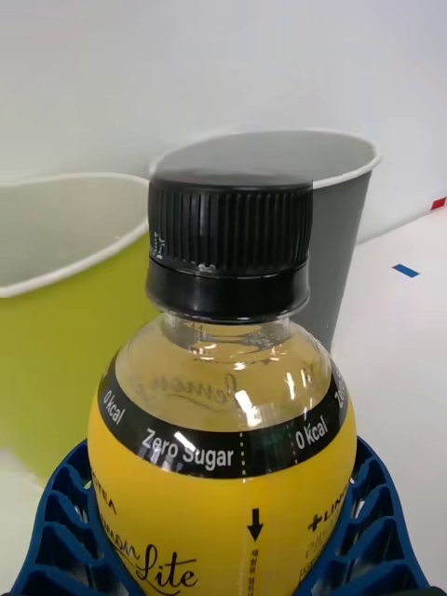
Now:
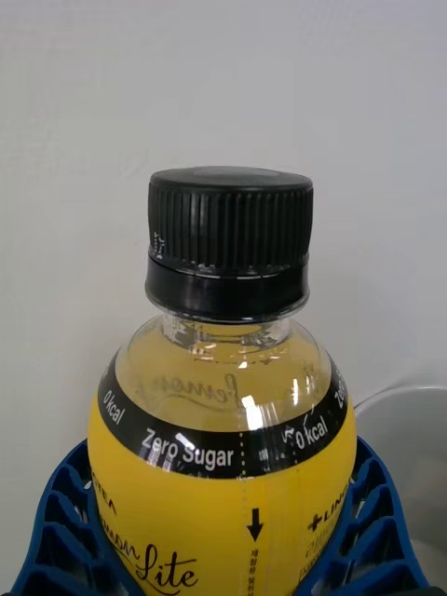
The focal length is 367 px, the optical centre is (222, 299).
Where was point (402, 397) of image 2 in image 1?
[239, 137]
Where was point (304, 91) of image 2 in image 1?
out of view
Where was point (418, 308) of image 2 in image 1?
[236, 41]
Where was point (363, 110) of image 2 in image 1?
out of view
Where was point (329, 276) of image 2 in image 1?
out of view
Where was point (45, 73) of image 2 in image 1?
out of view
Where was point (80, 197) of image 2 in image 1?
out of view
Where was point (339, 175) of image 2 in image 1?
out of view
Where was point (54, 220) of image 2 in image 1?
out of view
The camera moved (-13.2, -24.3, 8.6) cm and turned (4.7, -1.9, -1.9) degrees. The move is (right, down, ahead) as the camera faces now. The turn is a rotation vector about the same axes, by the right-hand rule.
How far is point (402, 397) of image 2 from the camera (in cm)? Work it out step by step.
Match in image 1: (239, 137)
Lens distortion: small
With the camera's turn undone = (239, 137) rotated by (-4.7, 1.9, 1.9) degrees = (255, 172)
Shift in y = 172 - 397 = -225 px
Pixels from centre = 172 - 299 = -127 px
Depth = (focal length * move down - pixels from centre * move ahead) / shift = (367 * (-24.3) - (-127) * 8.6) / (-225) = (-8918.1 - (-1092.2)) / (-225) = -7825.9 / (-225) = 34.8 cm
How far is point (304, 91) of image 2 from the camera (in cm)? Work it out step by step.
Match in image 1: out of view, so can't triangulate
Depth by eye ≈ 21.0 cm
